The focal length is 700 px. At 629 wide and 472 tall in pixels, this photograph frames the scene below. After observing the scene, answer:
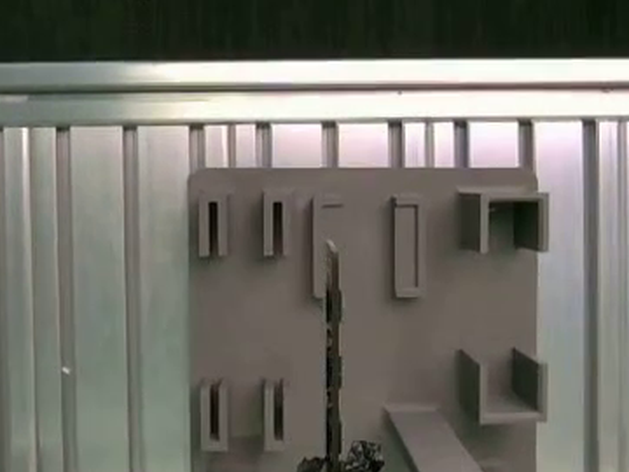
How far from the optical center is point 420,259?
0.402 meters

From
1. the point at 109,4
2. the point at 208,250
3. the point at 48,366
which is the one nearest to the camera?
the point at 208,250

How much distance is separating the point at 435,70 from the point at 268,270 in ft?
0.508

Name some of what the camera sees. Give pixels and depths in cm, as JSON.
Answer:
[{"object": "grey slotted fixture tray", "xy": [434, 348], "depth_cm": 41.6}]

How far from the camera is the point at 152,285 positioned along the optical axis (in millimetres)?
411

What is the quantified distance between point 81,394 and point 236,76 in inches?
8.31

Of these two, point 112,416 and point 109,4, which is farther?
point 109,4

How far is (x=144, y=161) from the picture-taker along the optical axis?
0.405m

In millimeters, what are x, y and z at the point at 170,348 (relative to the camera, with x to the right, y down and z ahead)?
(-86, 67, 414)

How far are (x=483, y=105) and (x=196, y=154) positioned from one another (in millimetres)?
174

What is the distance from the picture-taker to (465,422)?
16.58 inches

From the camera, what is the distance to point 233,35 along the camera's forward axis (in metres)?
1.201

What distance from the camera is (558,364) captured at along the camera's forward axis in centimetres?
43.2

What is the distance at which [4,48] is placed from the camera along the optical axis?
1.184m

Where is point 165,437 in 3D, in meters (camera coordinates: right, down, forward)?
(-0.090, 0.121, 0.419)

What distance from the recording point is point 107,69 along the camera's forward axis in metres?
0.400

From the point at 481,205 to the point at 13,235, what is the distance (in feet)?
0.884

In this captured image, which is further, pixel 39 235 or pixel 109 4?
pixel 109 4
